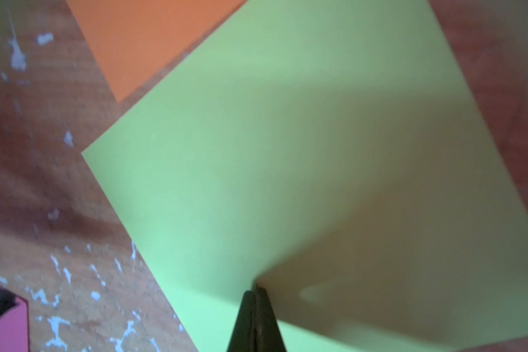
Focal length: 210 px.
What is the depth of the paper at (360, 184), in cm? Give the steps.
Physical size ≈ 14.8 cm
Endpoints: (157, 282), (485, 125)
Size in the image = √((485 - 157)² + (282 - 125)²) = 364 px
Depth = focal length · physical size / size in the image = 210 · 14.8 / 364 = 8.5 cm
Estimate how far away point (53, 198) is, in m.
0.119
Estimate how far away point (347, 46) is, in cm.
7.1
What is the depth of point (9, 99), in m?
0.113
